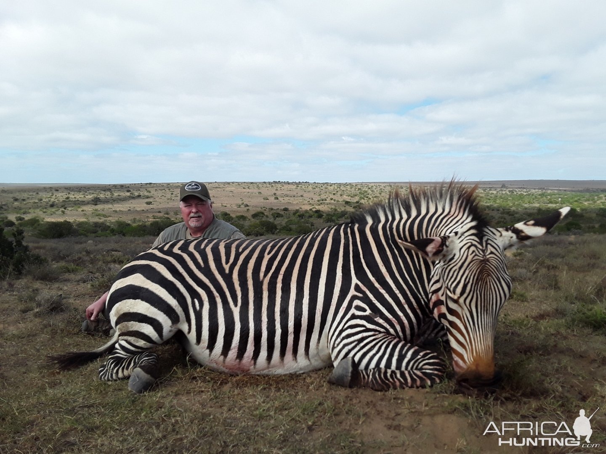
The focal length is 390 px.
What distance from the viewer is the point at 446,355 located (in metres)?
3.81

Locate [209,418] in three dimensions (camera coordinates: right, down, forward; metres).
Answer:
(-0.74, 1.52, 3.09)

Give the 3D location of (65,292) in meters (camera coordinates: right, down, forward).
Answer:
(-4.85, 1.34, 7.98)

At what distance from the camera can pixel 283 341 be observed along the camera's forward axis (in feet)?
12.2

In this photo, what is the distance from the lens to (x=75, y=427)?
3033 mm

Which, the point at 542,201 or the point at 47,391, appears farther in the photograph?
the point at 542,201

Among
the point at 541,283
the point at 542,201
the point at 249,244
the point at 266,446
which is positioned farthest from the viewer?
the point at 542,201

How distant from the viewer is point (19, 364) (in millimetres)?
4391

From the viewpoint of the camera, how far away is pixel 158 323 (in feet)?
12.6

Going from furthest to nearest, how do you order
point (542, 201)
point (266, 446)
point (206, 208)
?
point (542, 201) > point (206, 208) > point (266, 446)

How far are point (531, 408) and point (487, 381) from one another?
0.39 m

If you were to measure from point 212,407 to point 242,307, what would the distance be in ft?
2.99

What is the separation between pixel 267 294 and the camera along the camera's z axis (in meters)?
3.83

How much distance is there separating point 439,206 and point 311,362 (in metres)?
2.01

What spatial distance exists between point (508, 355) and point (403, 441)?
78.3 inches

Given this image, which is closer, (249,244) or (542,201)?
(249,244)

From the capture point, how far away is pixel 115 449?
275cm

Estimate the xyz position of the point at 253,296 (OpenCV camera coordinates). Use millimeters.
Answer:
(-491, 686, 3850)

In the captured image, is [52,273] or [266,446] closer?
[266,446]

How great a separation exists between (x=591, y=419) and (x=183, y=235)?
529cm

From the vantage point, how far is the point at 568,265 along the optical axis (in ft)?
32.4

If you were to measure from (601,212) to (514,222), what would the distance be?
29.4 ft

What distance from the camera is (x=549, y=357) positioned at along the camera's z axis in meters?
4.11
